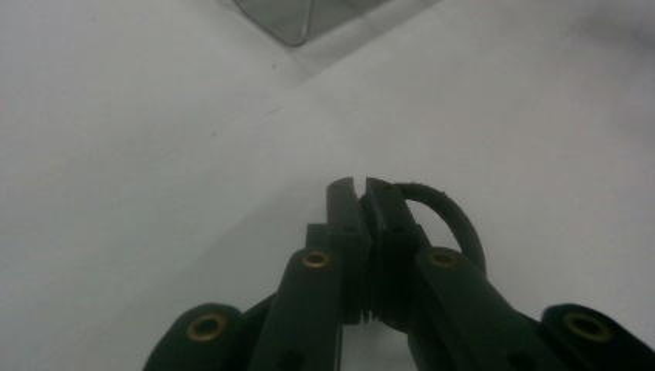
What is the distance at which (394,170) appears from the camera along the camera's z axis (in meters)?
0.148

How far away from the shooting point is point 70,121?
5.17 inches

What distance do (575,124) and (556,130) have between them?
0.053ft

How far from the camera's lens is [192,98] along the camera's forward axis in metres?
0.148

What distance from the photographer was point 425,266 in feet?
0.226

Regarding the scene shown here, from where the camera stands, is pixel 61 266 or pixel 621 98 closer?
pixel 61 266

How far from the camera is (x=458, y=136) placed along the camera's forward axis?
16.7 centimetres

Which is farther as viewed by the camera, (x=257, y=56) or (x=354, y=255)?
(x=257, y=56)

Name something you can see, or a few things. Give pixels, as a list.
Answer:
- ring (451, 215)

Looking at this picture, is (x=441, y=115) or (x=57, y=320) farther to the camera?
(x=441, y=115)

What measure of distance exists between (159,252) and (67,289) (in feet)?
0.089

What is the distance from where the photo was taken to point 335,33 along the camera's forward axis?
192 millimetres

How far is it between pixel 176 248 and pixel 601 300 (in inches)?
6.51

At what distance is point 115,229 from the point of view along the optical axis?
114mm

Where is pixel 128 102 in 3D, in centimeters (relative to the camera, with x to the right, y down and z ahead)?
(-8.4, -3.5, 14.1)

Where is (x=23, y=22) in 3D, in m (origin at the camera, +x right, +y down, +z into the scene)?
(-0.139, -0.075, 0.153)

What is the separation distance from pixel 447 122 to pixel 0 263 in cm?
18.4

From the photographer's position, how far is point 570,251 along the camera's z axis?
144 mm
